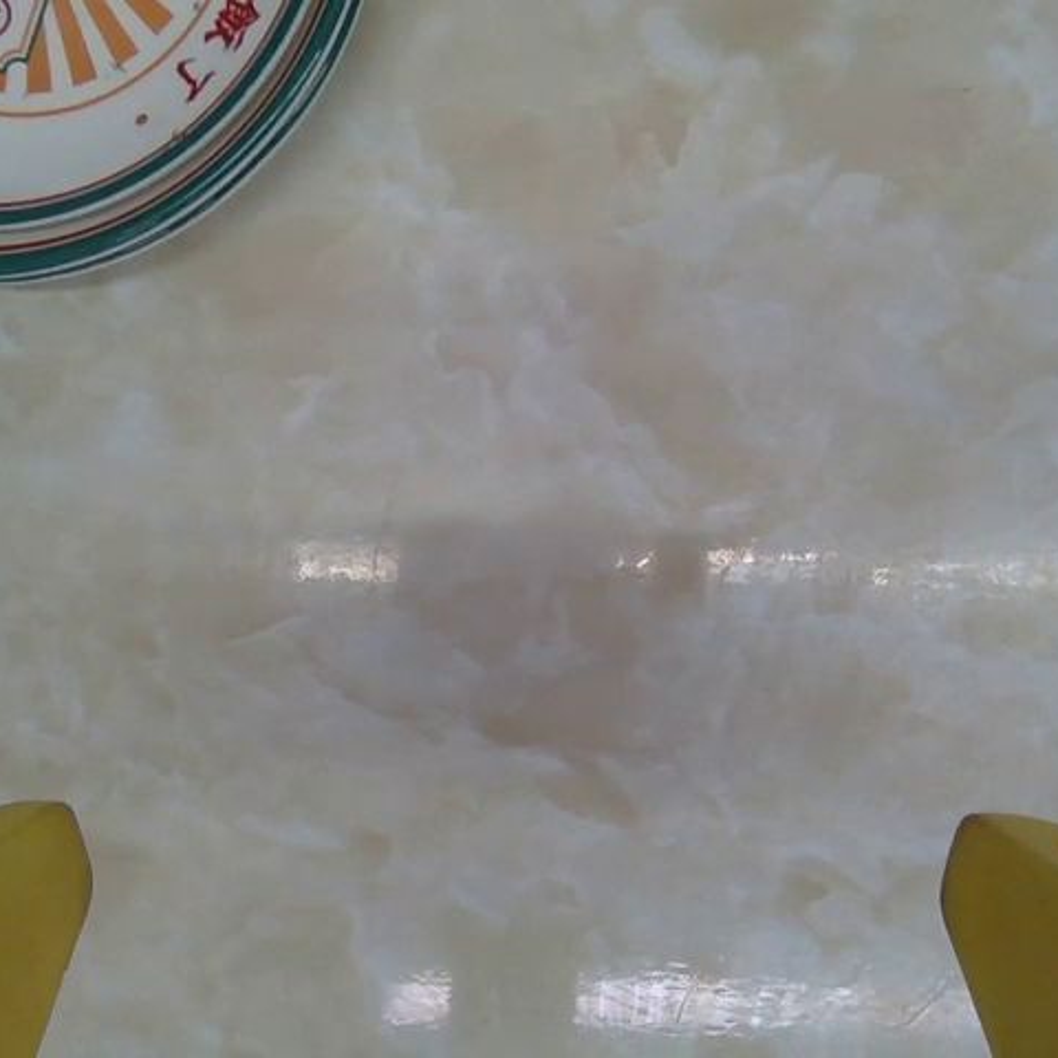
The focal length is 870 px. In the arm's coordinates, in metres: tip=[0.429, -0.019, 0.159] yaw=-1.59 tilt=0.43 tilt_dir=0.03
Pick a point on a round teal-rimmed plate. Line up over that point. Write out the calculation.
Round teal-rimmed plate: pixel (40, 113)
Where the gripper would land: (527, 647)
Offset right in the image ≈ -0.125 m
Offset up in the image ≈ 0.138 m
Image right, in the arm's axes = (cos(yaw), sin(yaw)) = (cos(-1.59), sin(-1.59)) = (-0.019, -1.000)
Image up, in the arm's axes = (-sin(yaw), cos(yaw)) = (1.000, -0.019)
Move = offset right × image right + offset up × image up = -0.125 × (-0.019, -1.000) + 0.138 × (1.000, -0.019) = (0.140, 0.122) m
Goal = tip + move = (0.429, -0.019) + (0.140, 0.122) = (0.569, 0.103) m
Length of the move = √(0.140² + 0.122²) = 0.186 m
Lined up already (within 0.02 m)? 0.186 ≥ 0.02, so no
